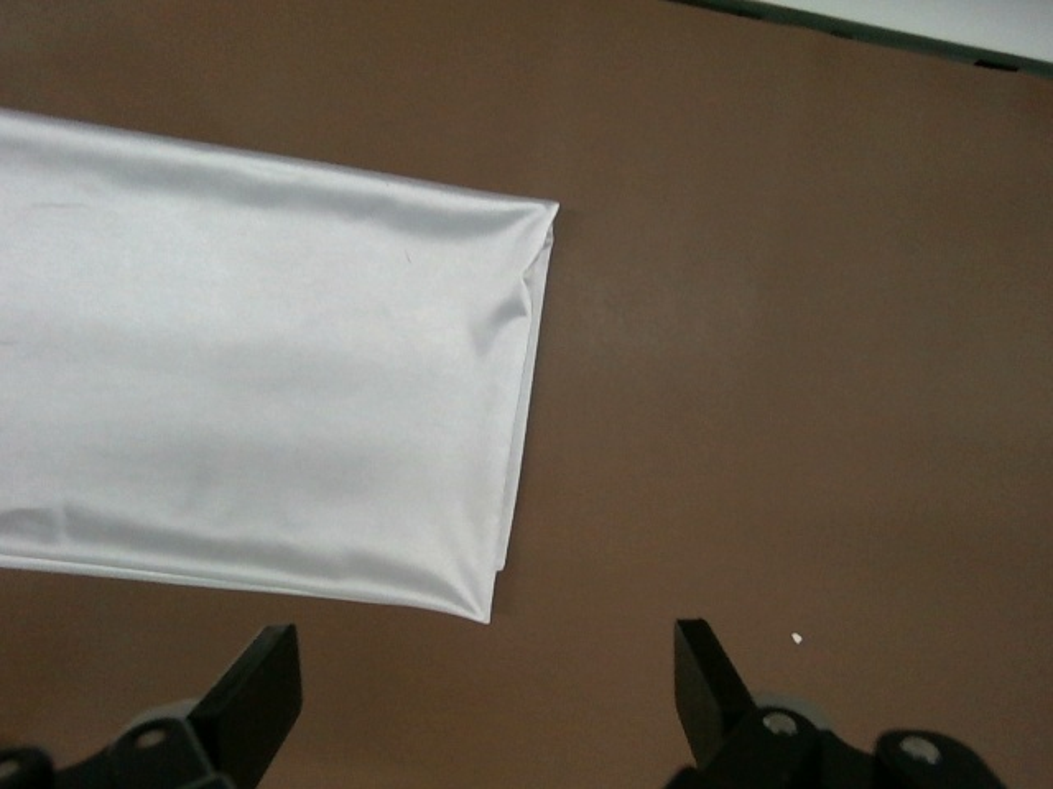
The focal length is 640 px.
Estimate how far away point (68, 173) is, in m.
0.48
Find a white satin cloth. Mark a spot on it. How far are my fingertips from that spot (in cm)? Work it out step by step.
Where the fingertips would meet: pixel (488, 628), depth ≈ 16.4 cm
White satin cloth: pixel (269, 354), depth ≈ 51.1 cm
Forward = object depth − fingertip depth = 51.1 − 16.4 = 34.7 cm
Right of the fingertips ≈ -19.9 cm
Down from the fingertips ≈ -9.4 cm
Distance = √(forward² + right² + down²) = √(34.7² + (-19.9)² + (-9.4)²) = 41.1 cm
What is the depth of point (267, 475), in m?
0.52
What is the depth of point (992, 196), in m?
0.56
